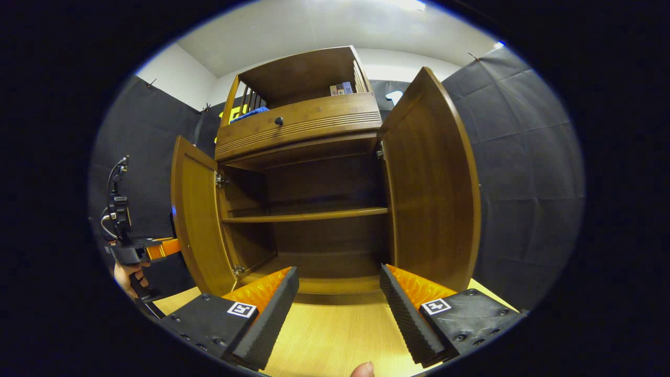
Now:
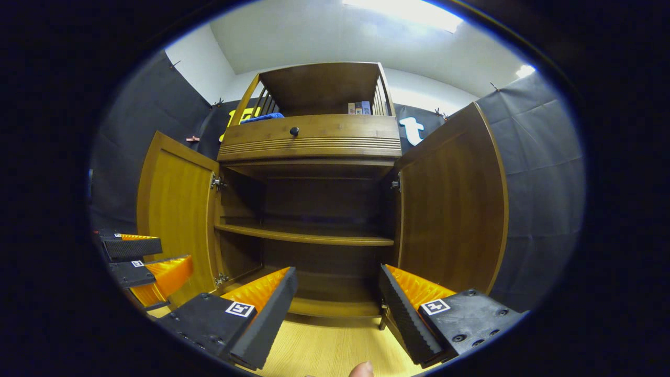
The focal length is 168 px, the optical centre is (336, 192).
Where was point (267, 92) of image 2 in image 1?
[250, 89]
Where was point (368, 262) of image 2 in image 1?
[370, 236]
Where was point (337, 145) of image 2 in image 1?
[320, 126]
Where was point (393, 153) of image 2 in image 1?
[374, 125]
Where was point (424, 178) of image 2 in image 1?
[401, 144]
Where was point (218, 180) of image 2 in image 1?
[219, 178]
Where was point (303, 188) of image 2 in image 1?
[301, 172]
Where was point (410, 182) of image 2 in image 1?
[391, 149]
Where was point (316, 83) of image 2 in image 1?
[295, 73]
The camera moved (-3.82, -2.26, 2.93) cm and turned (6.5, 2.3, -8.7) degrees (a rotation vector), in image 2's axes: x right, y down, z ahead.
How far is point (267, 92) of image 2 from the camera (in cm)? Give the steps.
In image 1: (250, 89)
Lens distortion: too large to triangulate
Depth by eye ≈ 72.4 cm
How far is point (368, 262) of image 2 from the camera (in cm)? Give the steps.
In image 1: (370, 236)
Lens distortion: too large to triangulate
Depth by eye ≈ 72.8 cm
